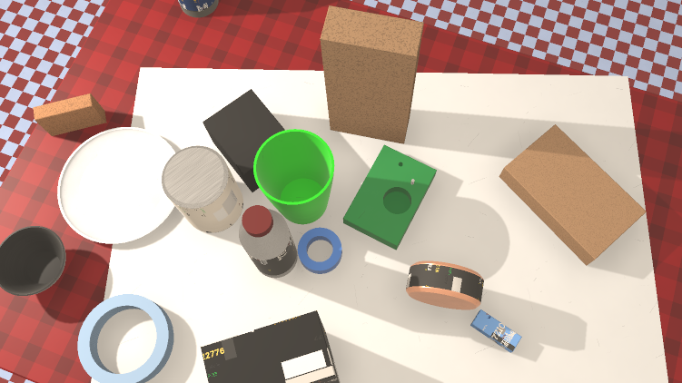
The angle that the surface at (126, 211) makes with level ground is 0 deg.
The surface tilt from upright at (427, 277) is 57 deg.
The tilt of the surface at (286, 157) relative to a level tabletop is 84 deg.
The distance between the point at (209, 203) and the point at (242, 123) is 122 millimetres.
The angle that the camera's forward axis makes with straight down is 19 deg.
